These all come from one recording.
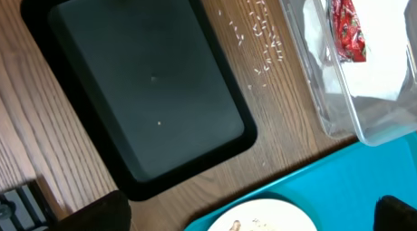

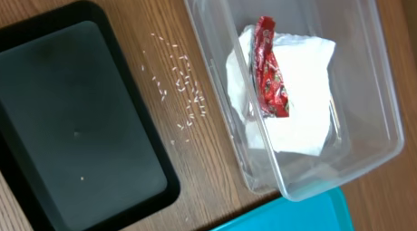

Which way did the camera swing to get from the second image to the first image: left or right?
Left.
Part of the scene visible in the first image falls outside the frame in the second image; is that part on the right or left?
Left.
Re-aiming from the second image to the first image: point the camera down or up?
Down.
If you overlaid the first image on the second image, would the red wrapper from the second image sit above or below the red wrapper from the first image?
Below.
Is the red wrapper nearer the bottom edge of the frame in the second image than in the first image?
Yes.
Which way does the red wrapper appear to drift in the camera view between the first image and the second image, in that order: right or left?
Left.
